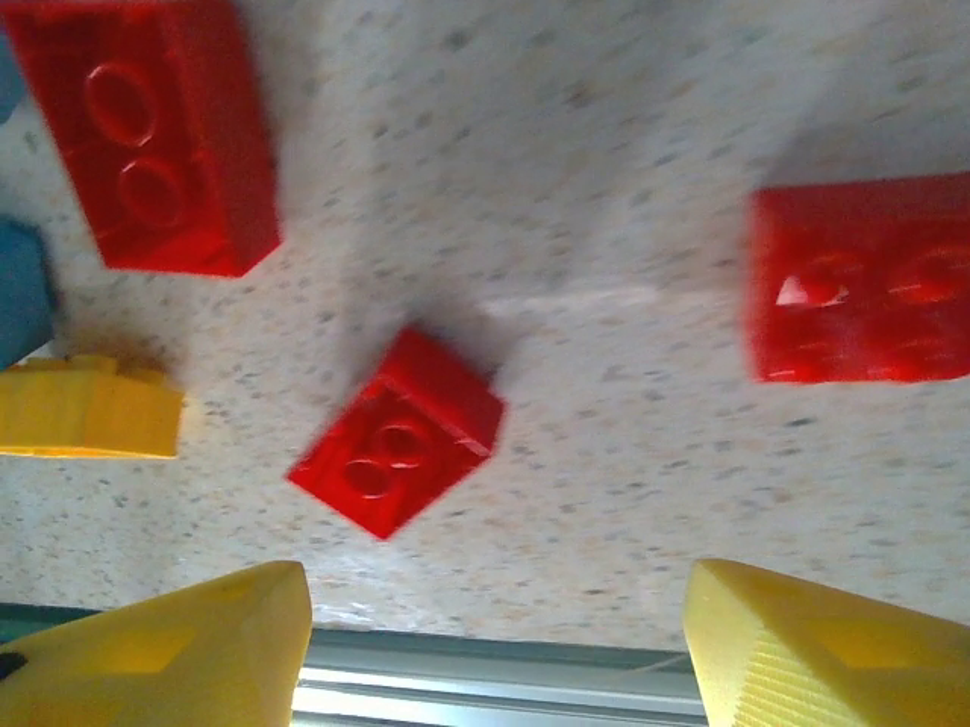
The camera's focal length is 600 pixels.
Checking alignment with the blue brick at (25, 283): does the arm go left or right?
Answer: Left.
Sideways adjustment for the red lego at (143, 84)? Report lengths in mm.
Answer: Left by 60 millimetres.
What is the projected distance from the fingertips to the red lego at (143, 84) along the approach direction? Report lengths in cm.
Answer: 4.3 centimetres.
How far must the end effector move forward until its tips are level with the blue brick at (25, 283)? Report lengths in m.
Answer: 0.075 metres.
